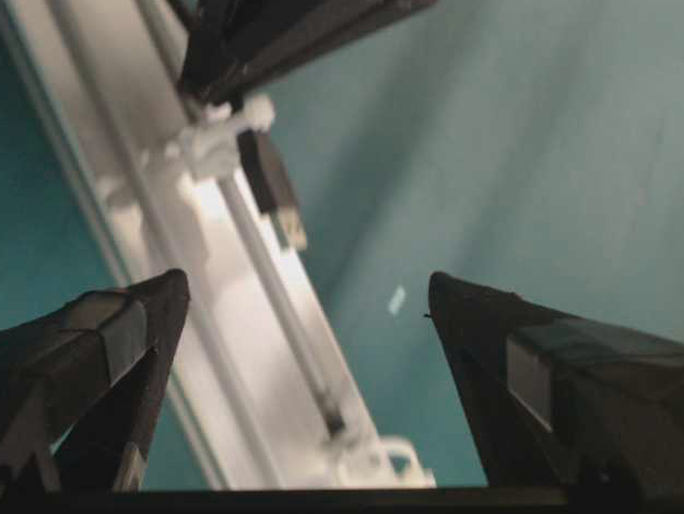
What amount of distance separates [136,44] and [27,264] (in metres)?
0.085

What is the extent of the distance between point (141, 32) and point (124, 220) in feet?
0.222

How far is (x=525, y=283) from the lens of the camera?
1.171 ft

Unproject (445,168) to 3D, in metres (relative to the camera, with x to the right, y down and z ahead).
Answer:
(0.051, -0.043, 0.342)

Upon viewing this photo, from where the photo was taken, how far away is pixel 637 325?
396 millimetres

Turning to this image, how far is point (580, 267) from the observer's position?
1.248 ft

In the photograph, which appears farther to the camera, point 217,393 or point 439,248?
point 439,248

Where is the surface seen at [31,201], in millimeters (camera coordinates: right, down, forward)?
(-109, -19, 241)

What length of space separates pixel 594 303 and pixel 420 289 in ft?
0.387

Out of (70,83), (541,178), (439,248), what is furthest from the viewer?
(541,178)

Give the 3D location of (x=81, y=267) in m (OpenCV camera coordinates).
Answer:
(-0.093, 0.004, 0.246)

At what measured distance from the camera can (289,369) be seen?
247 millimetres

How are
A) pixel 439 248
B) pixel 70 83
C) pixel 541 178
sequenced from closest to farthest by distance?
1. pixel 70 83
2. pixel 439 248
3. pixel 541 178

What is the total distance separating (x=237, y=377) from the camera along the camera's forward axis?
0.237 meters

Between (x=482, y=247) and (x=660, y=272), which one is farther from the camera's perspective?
(x=660, y=272)

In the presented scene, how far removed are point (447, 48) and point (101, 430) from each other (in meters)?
0.286

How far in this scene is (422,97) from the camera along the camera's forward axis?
0.343 metres

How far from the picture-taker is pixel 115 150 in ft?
0.754

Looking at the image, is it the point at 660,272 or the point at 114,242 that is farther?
the point at 660,272

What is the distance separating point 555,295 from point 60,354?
31.0 centimetres

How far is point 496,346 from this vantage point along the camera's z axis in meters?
0.120

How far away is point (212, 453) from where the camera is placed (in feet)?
0.762

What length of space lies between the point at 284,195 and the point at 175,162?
49 mm
